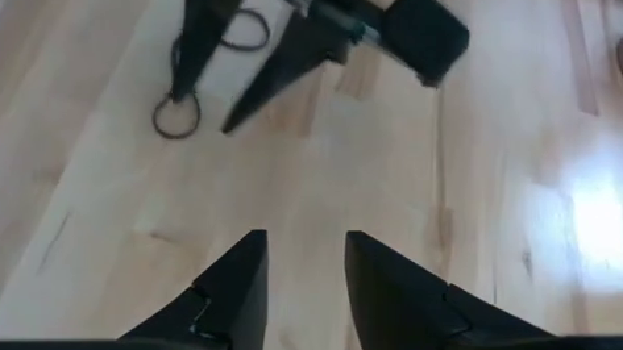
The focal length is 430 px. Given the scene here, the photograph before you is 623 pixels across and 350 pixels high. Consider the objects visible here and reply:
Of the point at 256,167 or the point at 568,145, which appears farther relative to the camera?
the point at 568,145

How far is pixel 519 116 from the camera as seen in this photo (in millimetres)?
374

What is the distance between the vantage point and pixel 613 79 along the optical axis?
0.446 meters

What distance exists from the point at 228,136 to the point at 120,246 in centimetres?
9.4

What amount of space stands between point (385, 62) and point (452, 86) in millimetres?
61

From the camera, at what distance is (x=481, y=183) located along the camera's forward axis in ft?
1.072

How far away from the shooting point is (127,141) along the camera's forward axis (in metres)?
0.244

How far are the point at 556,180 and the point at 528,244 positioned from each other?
7.1 centimetres

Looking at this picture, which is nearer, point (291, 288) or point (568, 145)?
point (291, 288)

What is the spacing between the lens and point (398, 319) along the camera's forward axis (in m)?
0.075

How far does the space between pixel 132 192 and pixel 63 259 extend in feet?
0.162

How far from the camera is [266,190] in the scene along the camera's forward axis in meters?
0.263

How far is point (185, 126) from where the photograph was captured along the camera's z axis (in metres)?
0.261

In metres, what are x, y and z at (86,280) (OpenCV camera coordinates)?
(-0.114, 0.054, 0.206)

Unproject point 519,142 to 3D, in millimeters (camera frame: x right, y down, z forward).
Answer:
(167, -26, 360)

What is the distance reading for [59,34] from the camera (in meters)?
0.257

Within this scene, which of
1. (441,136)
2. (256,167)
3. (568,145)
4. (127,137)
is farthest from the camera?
(568,145)

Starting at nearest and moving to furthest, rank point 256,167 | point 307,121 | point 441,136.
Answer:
point 256,167 → point 307,121 → point 441,136

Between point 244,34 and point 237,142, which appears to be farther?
point 244,34

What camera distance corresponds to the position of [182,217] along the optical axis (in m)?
0.237

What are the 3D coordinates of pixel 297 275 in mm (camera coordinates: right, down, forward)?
(-9, 58, 247)

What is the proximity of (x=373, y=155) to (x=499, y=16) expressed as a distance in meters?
0.231

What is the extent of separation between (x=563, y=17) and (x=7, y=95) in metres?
0.505
